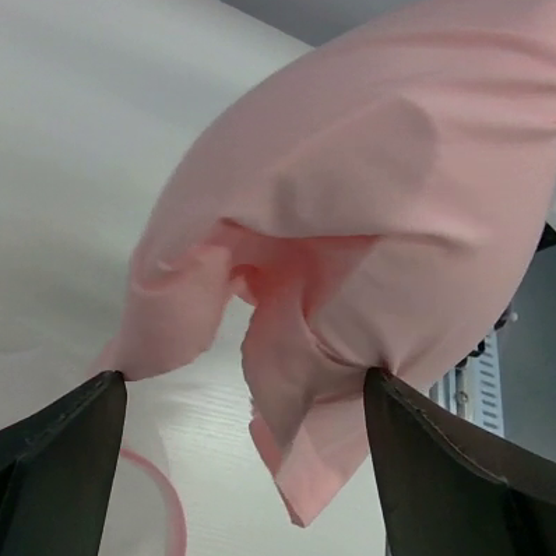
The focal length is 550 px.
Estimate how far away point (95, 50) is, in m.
0.519
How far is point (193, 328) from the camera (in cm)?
14.5
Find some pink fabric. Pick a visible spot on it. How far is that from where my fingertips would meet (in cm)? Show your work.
Where the fingertips would meet: pixel (242, 385), depth ≈ 14.9 cm
Pink fabric: pixel (366, 196), depth ≈ 11.8 cm
Forward = object depth − fingertip depth = 11.8 − 14.9 = -3.1 cm
Right of the fingertips ≈ 2.7 cm
Down from the fingertips ≈ -4.5 cm
Total distance = √(forward² + right² + down²) = √((-3.1)² + 2.7² + (-4.5)²) = 6.1 cm
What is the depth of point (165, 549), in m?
0.368
